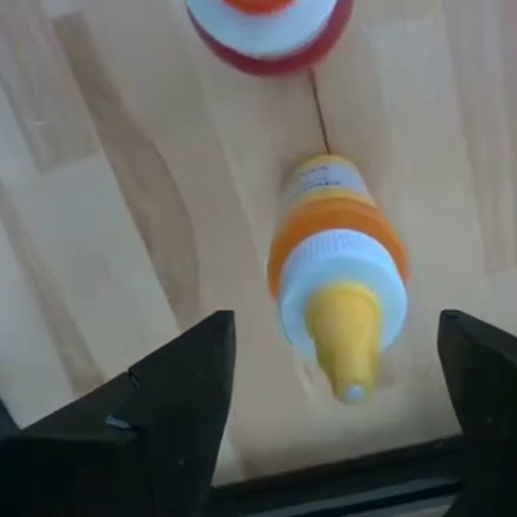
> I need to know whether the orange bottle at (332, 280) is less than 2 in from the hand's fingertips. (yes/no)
Yes
